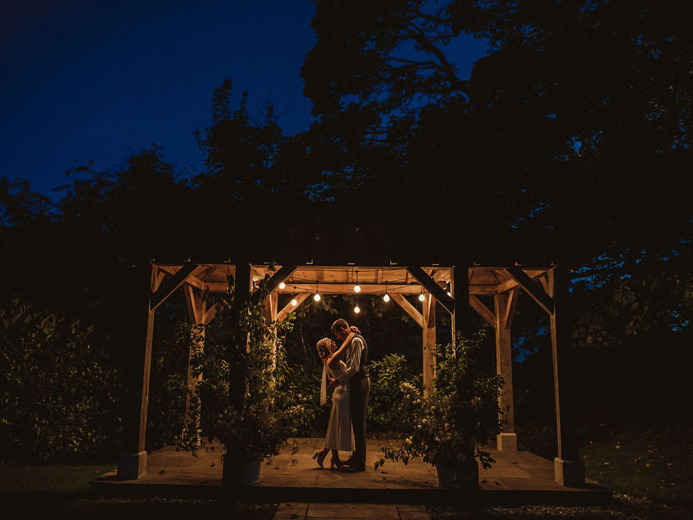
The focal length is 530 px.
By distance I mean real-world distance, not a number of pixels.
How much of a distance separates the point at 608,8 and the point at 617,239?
15.1 ft

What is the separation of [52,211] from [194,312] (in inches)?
240

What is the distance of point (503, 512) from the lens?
552 centimetres

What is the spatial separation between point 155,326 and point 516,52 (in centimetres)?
1000

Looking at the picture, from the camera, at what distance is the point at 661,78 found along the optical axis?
10.3 meters

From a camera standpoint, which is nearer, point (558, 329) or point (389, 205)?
point (558, 329)

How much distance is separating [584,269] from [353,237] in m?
7.10

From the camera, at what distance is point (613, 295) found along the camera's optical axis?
1063cm

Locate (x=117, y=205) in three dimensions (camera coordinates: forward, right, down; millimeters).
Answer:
(12847, -5583, -1317)

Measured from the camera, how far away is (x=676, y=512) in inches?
230

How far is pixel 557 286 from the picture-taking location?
662 cm

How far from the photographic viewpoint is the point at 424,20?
1413 cm

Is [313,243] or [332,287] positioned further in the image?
[332,287]

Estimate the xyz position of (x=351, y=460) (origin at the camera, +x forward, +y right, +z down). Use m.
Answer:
(6.75, 0.06, 2.55)

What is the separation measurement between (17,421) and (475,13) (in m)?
12.7

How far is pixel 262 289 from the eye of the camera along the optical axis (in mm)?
6398

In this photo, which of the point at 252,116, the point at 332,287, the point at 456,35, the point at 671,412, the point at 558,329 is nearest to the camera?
the point at 558,329

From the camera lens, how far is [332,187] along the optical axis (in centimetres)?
1368

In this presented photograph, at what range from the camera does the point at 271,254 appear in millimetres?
6583

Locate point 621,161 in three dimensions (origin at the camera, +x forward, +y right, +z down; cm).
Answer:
(1059, 541, -193)

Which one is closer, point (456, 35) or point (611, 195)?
point (611, 195)

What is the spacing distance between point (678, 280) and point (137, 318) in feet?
30.1

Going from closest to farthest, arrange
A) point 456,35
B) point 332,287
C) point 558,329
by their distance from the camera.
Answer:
point 558,329, point 332,287, point 456,35
